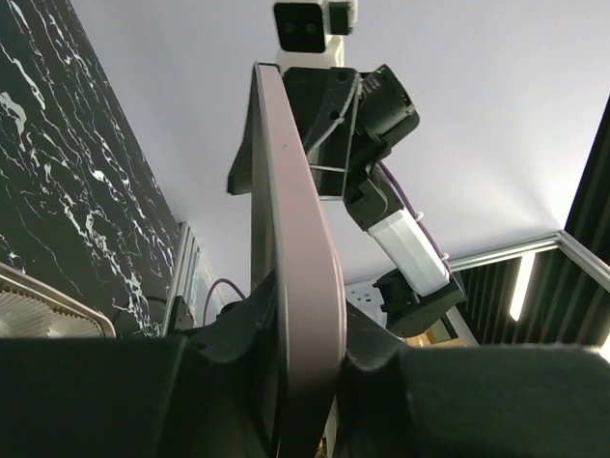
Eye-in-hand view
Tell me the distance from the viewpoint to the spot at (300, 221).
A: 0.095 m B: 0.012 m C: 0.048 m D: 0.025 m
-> A
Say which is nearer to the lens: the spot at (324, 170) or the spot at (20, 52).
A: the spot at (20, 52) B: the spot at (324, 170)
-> B
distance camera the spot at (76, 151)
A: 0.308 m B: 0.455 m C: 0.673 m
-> B
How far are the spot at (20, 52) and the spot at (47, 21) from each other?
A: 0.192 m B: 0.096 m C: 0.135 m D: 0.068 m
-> B
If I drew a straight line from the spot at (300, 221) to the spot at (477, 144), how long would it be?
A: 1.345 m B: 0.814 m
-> B
